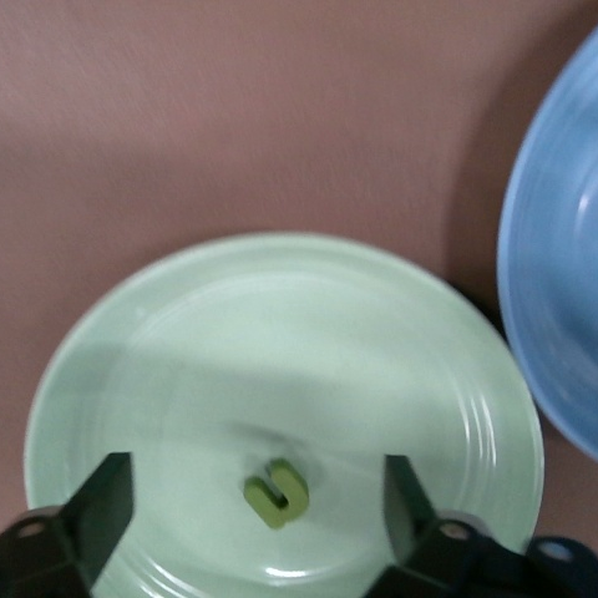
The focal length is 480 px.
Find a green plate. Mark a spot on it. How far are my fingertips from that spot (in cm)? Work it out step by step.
Where the fingertips would meet: pixel (257, 486), depth ≈ 16.4 cm
Green plate: pixel (313, 351), depth ≈ 19.5 cm
Forward = object depth − fingertip depth = 19.5 − 16.4 = 3.1 cm
Right of the fingertips ≈ 2.0 cm
Down from the fingertips ≈ -4.3 cm
Distance = √(forward² + right² + down²) = √(3.1² + 2.0² + (-4.3)²) = 5.7 cm
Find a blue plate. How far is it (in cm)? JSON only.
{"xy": [589, 252], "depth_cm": 18.5}
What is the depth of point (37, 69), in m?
0.18
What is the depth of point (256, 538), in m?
0.21
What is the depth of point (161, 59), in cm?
17.5
